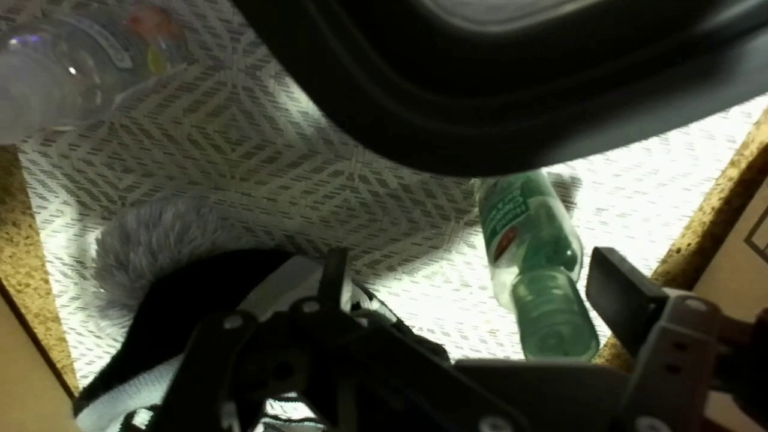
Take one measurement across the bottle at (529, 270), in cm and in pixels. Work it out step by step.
True size ≈ 3.2 cm
Opposite edges: (491, 278), (580, 261)
Size in pixels = √((580 - 491)² + (278 - 261)²) = 91 px
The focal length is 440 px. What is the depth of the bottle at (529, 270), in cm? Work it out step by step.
Distance from the camera = focal length · true size / size in pixels = 440 · 3.2 / 91 = 15.5 cm
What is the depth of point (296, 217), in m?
0.252
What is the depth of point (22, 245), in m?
0.282
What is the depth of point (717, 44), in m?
0.101
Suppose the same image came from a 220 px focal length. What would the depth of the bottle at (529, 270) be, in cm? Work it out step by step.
Distance from the camera = focal length · true size / size in pixels = 220 · 3.2 / 91 = 7.7 cm
